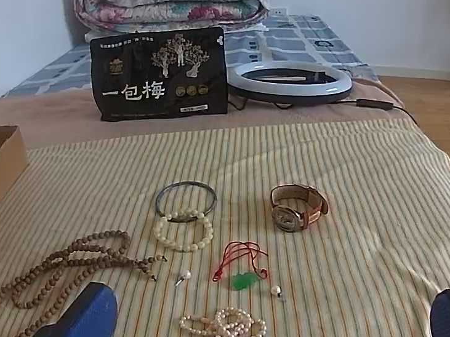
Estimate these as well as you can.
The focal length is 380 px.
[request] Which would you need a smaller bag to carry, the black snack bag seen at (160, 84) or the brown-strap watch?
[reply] the brown-strap watch
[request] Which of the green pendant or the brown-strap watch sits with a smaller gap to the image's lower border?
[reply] the green pendant
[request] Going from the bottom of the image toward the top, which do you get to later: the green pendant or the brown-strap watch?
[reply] the brown-strap watch
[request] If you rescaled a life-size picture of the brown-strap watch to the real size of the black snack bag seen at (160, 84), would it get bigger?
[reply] yes
